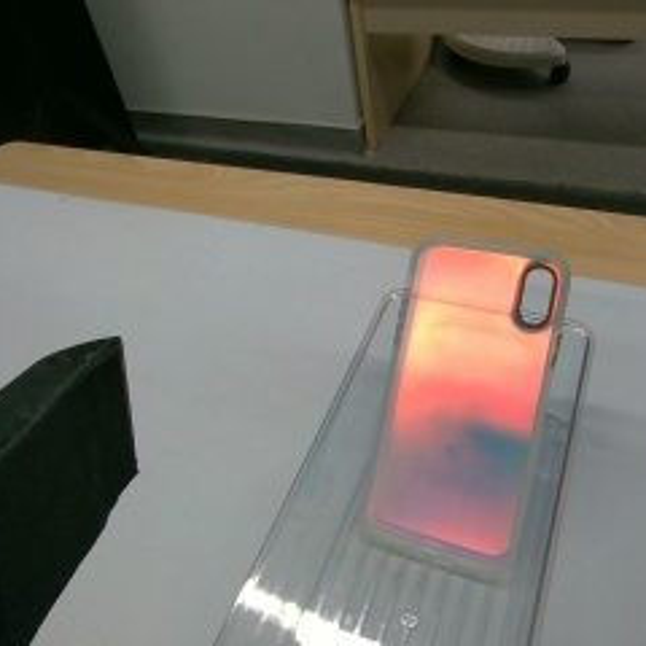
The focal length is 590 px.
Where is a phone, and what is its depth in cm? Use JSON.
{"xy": [453, 472], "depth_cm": 26.9}
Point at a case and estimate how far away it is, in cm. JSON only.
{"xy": [345, 590], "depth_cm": 26.8}
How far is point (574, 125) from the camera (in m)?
1.606
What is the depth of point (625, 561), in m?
0.261
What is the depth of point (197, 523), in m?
0.301
